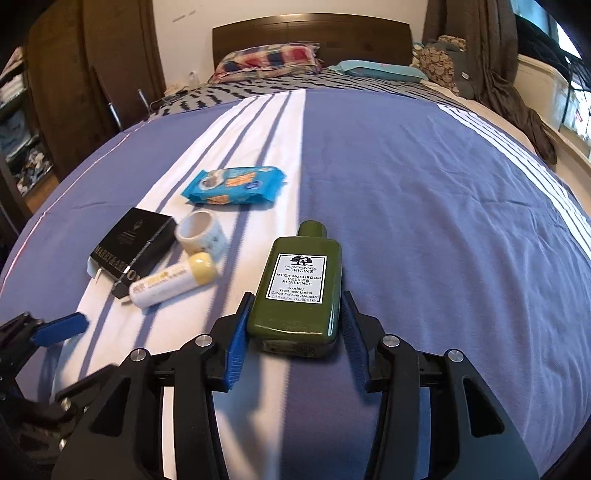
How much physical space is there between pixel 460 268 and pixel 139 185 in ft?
1.257

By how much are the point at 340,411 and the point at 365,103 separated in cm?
57.4

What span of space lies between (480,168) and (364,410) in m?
0.356

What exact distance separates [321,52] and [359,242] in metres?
1.679

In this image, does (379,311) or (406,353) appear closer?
(406,353)

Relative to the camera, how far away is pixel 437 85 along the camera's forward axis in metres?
0.936

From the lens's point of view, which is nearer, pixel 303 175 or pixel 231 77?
pixel 303 175

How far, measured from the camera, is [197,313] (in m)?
0.128

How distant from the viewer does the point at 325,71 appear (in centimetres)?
106.5

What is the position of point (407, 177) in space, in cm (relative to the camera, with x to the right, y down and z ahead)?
(11.9, -6.9, 21.3)

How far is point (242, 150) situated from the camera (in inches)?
11.52

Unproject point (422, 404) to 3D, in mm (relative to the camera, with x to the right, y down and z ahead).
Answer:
(62, 79, 77)

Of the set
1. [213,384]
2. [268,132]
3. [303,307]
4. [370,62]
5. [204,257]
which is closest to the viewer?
[213,384]

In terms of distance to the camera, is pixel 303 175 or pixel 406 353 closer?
pixel 406 353

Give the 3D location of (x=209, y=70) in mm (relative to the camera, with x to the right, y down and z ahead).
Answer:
(-681, -1373, 1328)

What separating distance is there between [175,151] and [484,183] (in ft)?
1.608

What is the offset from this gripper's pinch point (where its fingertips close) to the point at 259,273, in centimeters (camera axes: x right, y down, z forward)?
(-2.4, -1.7, 1.7)

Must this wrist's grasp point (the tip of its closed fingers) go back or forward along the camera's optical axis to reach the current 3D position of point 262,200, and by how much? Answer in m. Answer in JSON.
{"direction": "forward", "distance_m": 0.061}

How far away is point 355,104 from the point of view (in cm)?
44.6

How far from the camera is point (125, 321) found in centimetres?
12.5

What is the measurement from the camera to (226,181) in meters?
0.208

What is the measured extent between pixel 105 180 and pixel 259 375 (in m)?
0.456

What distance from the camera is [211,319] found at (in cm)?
12.5

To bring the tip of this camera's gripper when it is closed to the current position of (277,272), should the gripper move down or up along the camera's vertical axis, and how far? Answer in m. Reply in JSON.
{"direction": "up", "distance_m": 0.022}

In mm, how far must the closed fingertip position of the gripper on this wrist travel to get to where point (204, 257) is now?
68

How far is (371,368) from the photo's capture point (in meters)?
0.065

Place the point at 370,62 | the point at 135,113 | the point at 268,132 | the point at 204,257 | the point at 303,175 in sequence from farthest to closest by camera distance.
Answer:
1. the point at 135,113
2. the point at 370,62
3. the point at 268,132
4. the point at 303,175
5. the point at 204,257
